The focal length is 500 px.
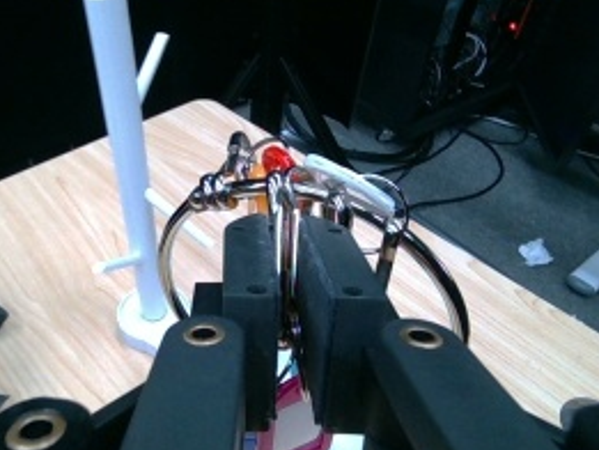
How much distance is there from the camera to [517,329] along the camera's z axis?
0.424m

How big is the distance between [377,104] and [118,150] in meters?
1.543

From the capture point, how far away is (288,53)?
151.0cm

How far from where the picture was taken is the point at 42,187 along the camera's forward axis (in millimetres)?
507

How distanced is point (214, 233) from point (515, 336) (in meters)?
0.274

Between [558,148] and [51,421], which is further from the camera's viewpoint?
[558,148]

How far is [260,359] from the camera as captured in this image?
81 millimetres

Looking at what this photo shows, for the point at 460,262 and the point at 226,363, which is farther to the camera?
the point at 460,262

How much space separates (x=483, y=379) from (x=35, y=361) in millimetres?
380

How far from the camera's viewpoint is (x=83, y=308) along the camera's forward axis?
398mm

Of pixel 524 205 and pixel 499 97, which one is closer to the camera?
pixel 524 205

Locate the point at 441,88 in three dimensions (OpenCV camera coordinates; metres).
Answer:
(0.479, -0.466, 1.785)

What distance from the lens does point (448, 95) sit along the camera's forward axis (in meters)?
1.834

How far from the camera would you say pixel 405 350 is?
2.80 inches

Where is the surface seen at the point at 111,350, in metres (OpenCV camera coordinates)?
(-0.147, 0.098, 0.373)

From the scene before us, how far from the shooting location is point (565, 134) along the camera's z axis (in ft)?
5.105

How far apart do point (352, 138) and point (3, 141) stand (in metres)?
1.190

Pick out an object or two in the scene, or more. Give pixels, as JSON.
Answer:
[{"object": "big metal key ring", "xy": [308, 212]}]
